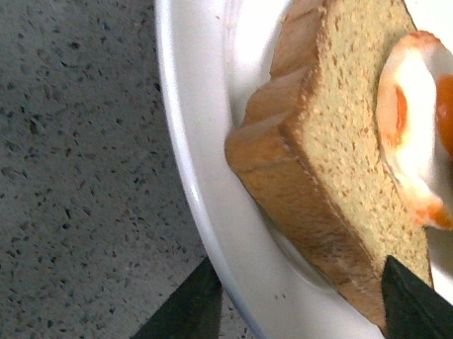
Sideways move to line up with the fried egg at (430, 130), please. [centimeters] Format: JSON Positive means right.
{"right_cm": 5.4}
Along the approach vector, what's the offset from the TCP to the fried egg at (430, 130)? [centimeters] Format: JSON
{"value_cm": 6.0}
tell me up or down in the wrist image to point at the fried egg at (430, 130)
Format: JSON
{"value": "up"}
